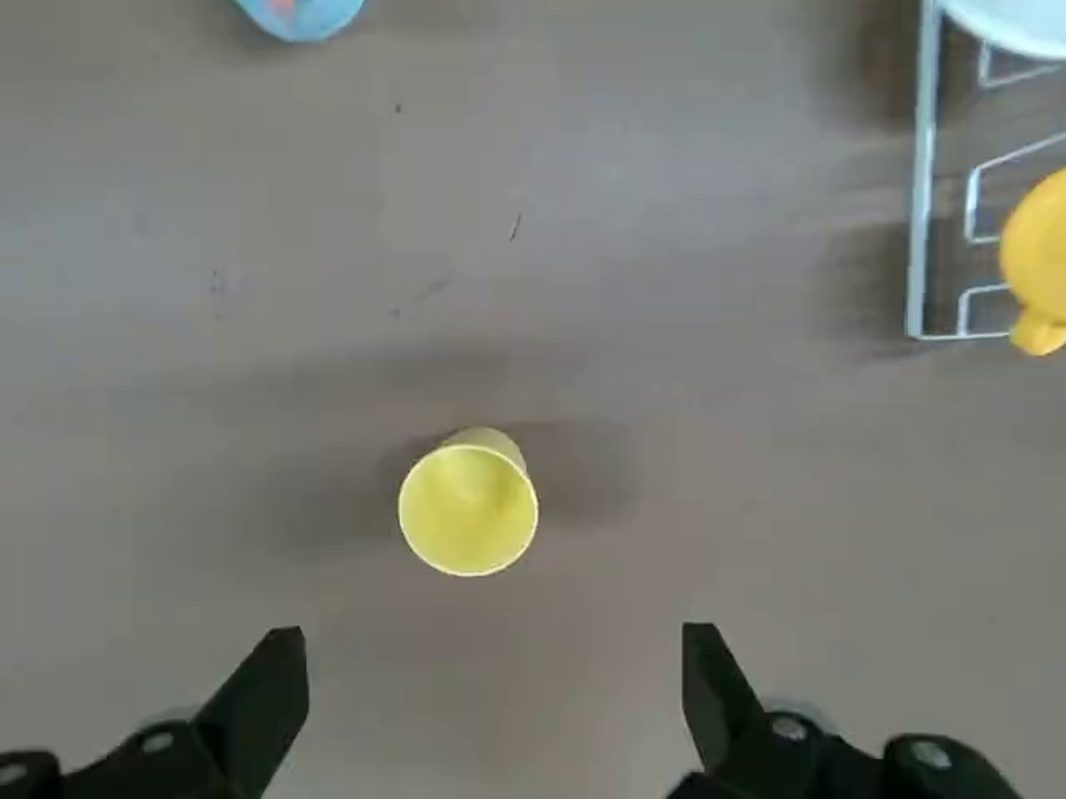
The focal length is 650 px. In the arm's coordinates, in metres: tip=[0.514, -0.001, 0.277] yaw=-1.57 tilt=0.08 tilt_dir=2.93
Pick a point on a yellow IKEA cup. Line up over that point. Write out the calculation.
Yellow IKEA cup: at (1035, 233)
Spot straight below the gripper: (530, 405)
Offset right in the picture ≈ 0.215 m
Offset up in the picture ≈ 0.099 m
Picture right, in the arm's axes = (cos(yaw), sin(yaw)) = (cos(-1.57), sin(-1.57)) = (0.001, -1.000)
Picture up, in the arm's axes = (-sin(yaw), cos(yaw)) = (1.000, 0.001)
Move = offset right · picture right + offset up · picture up = 0.215 · (0.001, -1.000) + 0.099 · (1.000, 0.001) = (0.099, -0.215) m
Target = tip + move = (0.514, -0.001) + (0.099, -0.215) = (0.613, -0.216) m
Distance to move = √(0.099² + (-0.215)²) = 0.237 m
Already lined up (within 0.02 m)? 0.237 ≥ 0.02, so no
